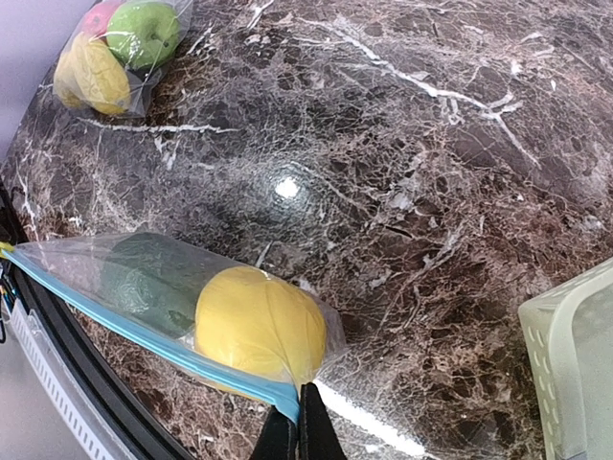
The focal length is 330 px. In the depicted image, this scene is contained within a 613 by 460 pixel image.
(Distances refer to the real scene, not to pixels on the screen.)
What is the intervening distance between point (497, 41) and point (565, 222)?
0.143m

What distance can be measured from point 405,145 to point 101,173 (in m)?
0.299

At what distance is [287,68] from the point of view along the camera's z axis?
245 millimetres

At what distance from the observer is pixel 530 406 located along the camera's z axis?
14.3 centimetres

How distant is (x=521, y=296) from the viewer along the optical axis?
160 mm

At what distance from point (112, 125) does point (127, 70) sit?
7.8cm

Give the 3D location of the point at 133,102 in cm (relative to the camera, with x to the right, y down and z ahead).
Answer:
(-15.1, -11.9, 26.2)

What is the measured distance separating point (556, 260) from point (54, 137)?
0.575m

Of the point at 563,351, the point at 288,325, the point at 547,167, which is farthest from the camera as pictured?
the point at 547,167

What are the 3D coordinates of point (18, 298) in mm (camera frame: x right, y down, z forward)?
(-392, 95, 339)

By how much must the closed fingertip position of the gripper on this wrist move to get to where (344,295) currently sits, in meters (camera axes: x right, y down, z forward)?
(0.028, -0.012, 0.104)

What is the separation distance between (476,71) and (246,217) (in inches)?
7.78

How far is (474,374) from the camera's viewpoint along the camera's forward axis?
0.161 metres

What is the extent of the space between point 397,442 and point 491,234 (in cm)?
13.9

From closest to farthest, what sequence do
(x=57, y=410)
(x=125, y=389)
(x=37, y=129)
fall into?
(x=125, y=389), (x=57, y=410), (x=37, y=129)

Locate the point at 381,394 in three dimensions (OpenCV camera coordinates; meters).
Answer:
(0.051, 0.099, 0.177)

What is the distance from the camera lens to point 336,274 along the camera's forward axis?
0.661 ft

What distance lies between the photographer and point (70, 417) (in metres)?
0.265

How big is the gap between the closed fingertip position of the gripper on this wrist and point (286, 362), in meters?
0.031

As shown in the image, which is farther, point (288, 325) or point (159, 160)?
point (159, 160)

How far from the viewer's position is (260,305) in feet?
0.469

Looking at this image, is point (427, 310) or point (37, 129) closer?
point (427, 310)

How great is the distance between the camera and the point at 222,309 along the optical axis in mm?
142

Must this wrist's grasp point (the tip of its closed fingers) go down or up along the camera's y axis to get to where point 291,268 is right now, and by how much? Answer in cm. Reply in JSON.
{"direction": "up", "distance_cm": 2.7}

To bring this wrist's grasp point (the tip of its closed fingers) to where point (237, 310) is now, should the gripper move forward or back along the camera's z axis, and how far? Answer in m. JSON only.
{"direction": "forward", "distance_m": 0.046}

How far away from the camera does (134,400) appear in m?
0.239

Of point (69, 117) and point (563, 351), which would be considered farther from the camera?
point (69, 117)
